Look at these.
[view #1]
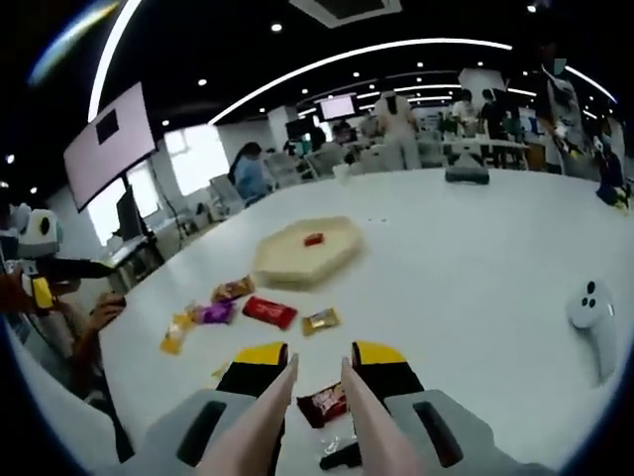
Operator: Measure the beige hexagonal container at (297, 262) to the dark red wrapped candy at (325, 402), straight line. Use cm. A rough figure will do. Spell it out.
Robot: twenty-seven centimetres
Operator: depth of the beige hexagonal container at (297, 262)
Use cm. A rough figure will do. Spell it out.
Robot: thirty-eight centimetres
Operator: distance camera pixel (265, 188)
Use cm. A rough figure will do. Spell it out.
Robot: two hundred five centimetres
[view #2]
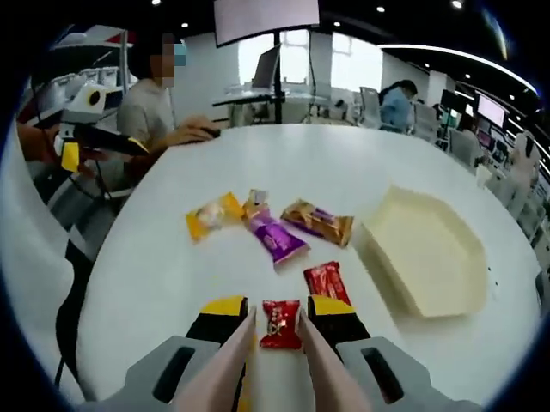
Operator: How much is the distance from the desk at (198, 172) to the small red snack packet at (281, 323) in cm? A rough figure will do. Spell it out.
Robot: thirty-one centimetres
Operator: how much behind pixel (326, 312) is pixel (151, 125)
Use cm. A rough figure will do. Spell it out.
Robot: forty-three centimetres
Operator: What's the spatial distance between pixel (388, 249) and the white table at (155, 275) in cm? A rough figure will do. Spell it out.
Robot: twenty-six centimetres
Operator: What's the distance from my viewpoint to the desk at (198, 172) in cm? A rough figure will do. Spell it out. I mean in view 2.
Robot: thirty-three centimetres
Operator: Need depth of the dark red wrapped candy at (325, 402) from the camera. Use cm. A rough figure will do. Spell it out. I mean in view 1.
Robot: fourteen centimetres
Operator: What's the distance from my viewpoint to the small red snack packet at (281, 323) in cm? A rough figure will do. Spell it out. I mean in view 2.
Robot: twelve centimetres
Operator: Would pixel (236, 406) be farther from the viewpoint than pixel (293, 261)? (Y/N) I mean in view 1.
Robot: N
